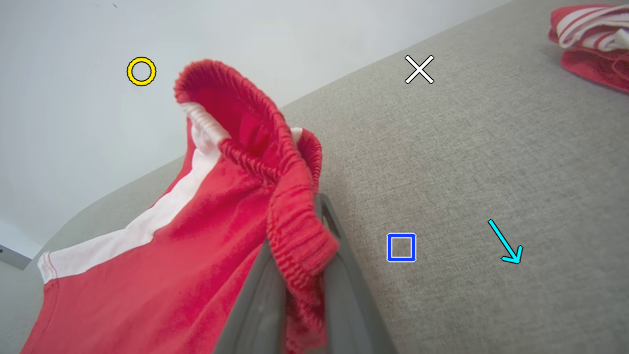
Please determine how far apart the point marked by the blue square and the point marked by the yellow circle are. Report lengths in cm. about 61.9 centimeters
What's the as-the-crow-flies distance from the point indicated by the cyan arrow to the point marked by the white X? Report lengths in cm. about 20.9 centimeters
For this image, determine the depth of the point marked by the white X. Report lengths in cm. about 24.0 centimeters
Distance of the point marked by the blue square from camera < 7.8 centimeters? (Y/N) N
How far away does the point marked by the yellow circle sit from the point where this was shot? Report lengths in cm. about 49.3 centimeters
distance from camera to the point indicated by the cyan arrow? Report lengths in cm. about 10.0 centimeters
